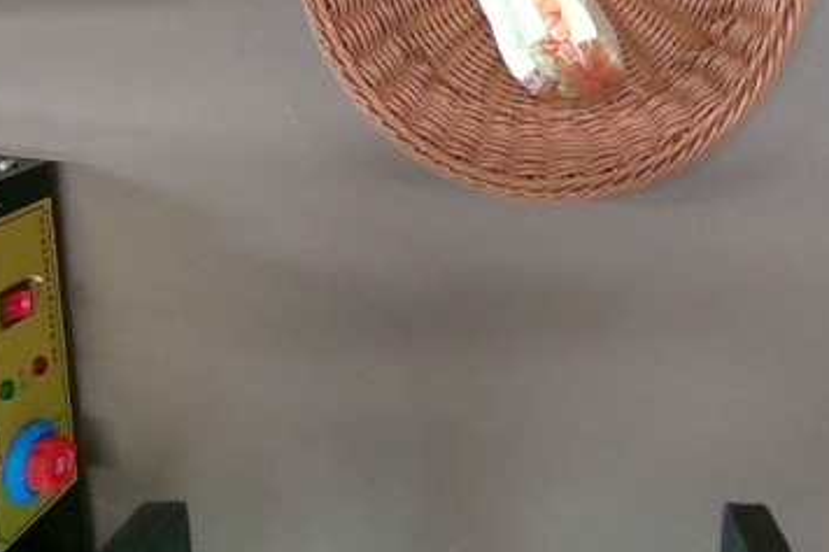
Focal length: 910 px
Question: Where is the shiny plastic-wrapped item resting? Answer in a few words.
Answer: In the wicker basket

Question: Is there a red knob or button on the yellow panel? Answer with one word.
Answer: Yes

Question: How far must I push the gripper forward so the fingertips line up with the round reddish-brown wicker basket at column 711, row 52 in inches? No need to be exact.
Answer: 16 inches

Question: Please say if the round reddish-brown wicker basket at column 711, row 52 is on the left or right of the tool.
Answer: Right

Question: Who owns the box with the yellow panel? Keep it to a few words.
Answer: Can't tell from the photo

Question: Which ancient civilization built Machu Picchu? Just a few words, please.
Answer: The Inca civilization

